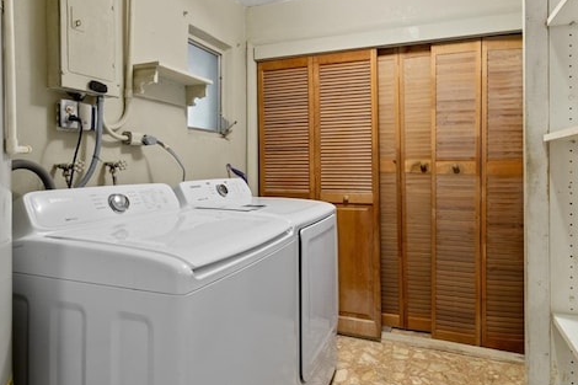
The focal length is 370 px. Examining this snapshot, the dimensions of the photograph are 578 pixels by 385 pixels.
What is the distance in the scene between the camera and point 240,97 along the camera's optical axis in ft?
9.10

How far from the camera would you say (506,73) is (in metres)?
2.18

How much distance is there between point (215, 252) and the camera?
96cm

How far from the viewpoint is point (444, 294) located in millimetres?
2428

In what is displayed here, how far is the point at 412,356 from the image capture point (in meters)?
2.34

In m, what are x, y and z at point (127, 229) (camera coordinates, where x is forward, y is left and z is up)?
(1.19, 0.50, -0.11)

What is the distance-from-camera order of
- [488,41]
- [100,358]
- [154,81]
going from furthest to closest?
[488,41]
[154,81]
[100,358]

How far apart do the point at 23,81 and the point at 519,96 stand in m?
2.48

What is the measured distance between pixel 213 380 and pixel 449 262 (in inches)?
74.5

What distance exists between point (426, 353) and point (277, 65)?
2.21 m

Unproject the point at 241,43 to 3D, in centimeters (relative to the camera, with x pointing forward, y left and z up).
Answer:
(276, 36, 113)

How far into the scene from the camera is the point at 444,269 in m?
2.42

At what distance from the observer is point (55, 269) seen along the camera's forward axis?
1.01 m

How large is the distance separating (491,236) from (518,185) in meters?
0.36

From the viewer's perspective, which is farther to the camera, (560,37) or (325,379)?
(325,379)

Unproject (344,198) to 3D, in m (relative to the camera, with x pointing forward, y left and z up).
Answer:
(2.56, -0.39, -0.04)

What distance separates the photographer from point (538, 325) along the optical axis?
1.18m

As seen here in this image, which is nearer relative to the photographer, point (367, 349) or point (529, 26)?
point (529, 26)

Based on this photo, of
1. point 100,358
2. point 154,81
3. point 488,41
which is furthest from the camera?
point 488,41

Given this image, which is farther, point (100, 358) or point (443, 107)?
point (443, 107)

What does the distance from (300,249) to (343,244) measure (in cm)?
113

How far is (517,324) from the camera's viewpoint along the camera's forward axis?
7.45 feet

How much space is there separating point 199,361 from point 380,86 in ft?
6.99
